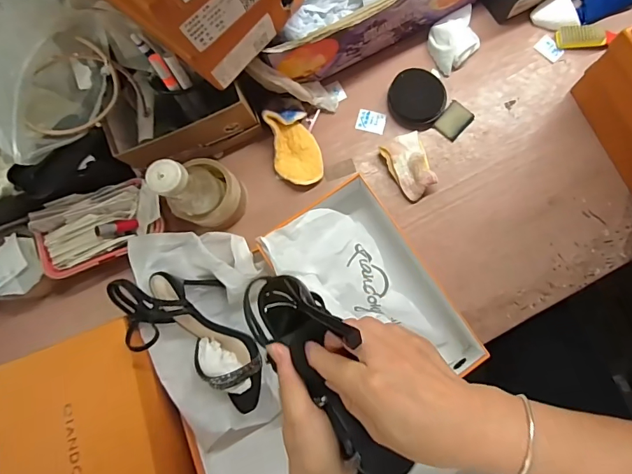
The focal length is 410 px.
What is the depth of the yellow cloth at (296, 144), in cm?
63.4
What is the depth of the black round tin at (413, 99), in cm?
66.2
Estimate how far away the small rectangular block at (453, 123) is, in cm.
67.2
